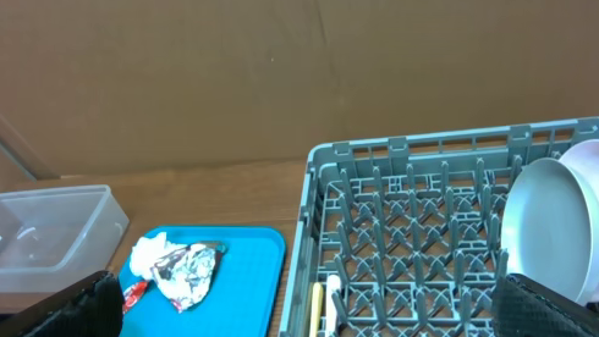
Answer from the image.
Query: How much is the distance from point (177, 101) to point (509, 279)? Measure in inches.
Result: Estimated: 30.3in.
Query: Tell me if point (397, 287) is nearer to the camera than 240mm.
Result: no
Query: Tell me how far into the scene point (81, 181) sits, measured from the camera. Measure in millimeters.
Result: Estimated at 993mm.
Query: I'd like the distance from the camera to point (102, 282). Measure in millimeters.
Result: Estimated at 89mm.
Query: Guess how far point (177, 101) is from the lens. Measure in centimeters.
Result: I'd say 78.5cm.
